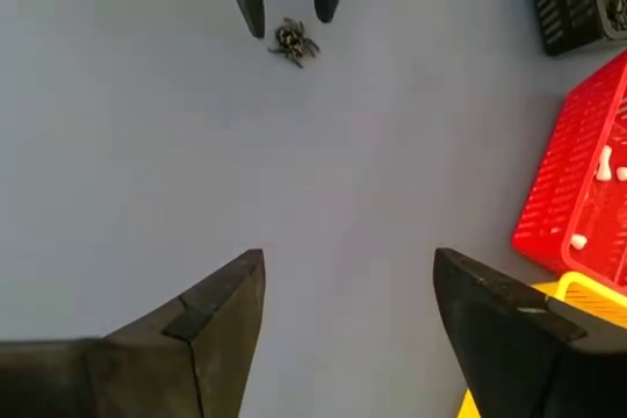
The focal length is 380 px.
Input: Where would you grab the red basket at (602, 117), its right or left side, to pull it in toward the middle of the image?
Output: left
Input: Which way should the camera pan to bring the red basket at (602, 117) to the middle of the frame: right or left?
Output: right
